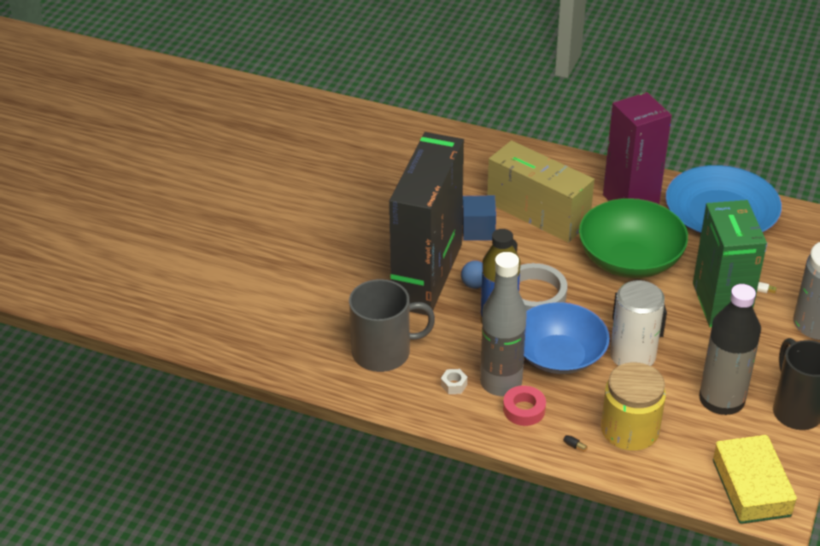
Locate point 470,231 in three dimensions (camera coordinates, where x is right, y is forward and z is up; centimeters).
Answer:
(9.5, 224.5, 6.5)

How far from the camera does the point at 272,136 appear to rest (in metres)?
2.464

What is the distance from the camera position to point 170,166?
2405 mm

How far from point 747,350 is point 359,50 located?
2.606 m

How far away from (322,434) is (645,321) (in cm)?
134.4

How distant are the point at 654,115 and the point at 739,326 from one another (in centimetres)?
44.2

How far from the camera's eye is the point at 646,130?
2.183m

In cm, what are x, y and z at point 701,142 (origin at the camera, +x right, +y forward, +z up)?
(80.9, 395.8, 36.4)

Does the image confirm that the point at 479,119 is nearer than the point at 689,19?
Yes

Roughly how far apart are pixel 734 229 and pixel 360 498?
1.284 m

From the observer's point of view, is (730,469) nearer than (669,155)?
Yes

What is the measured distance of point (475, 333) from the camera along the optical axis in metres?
2.103

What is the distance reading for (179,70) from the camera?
8.587 feet

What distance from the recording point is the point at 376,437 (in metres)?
3.169

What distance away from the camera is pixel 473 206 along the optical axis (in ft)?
7.355

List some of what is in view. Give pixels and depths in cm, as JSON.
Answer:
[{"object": "box", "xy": [427, 218], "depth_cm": 200.3}]

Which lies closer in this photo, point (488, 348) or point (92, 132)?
point (488, 348)

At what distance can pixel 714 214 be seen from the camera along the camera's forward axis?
2.050 meters
